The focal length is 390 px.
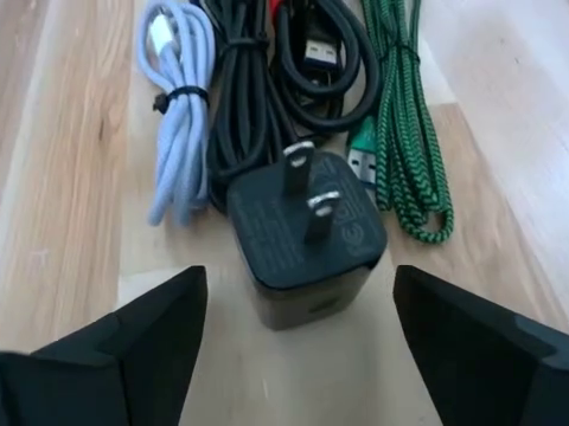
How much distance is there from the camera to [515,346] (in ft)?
0.212

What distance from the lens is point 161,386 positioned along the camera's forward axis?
0.237ft

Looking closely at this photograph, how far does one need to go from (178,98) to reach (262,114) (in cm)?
3.3

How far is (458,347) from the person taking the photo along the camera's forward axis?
79mm

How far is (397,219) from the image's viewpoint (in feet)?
0.441

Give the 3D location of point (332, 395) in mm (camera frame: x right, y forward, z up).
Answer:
(13, 107, -51)

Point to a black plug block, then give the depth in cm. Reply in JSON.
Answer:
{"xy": [305, 237], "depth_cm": 8.7}

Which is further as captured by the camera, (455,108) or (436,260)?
(455,108)

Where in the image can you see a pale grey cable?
(176, 107)

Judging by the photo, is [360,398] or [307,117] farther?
[307,117]

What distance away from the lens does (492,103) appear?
164 millimetres

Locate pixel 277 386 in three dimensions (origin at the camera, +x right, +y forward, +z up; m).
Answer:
(-0.002, 0.108, -0.049)

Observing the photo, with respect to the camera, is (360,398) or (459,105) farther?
(459,105)

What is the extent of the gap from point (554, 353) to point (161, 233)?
0.112 m

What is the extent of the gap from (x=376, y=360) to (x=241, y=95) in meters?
0.099

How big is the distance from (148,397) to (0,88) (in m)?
0.170

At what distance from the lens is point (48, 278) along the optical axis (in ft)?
0.404

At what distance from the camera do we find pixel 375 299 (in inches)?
4.78

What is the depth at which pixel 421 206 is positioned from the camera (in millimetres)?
131
